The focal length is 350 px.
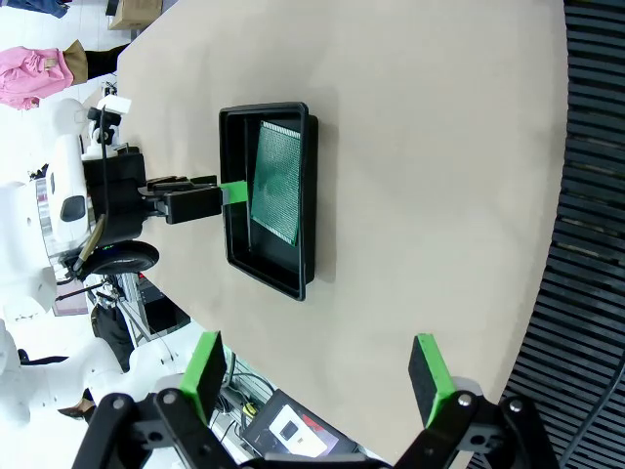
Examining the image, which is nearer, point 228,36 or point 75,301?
point 228,36

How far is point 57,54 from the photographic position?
5.637ft

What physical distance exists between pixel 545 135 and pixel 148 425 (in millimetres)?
247

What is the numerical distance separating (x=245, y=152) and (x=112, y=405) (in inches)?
13.57

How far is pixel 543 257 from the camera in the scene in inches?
7.73

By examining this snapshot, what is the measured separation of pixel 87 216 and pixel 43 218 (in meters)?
0.042

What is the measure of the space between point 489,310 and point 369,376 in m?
0.159

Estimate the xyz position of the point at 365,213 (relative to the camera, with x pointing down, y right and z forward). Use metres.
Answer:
(-0.027, 0.048, 0.298)

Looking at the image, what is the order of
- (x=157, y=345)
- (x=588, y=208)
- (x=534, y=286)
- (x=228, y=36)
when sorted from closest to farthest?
(x=588, y=208) < (x=534, y=286) < (x=228, y=36) < (x=157, y=345)

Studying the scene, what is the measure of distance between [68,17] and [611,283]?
3.851 m

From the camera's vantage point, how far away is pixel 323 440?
64.0 cm

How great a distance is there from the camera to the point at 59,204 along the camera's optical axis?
234 millimetres

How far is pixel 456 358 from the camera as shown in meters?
0.264

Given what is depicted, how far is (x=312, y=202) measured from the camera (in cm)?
33.0

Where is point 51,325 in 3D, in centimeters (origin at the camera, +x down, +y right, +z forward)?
(72.5, -233.0, 246.3)

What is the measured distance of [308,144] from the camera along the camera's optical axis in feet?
0.980

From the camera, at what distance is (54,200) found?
235 mm

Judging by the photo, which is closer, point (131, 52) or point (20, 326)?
point (131, 52)

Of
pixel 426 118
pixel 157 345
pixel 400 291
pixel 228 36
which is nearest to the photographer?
pixel 426 118

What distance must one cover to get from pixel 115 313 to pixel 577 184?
2.155m

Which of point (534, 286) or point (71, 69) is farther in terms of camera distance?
point (71, 69)

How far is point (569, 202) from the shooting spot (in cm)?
16.0

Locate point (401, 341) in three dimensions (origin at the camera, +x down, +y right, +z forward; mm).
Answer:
(88, 83, 303)
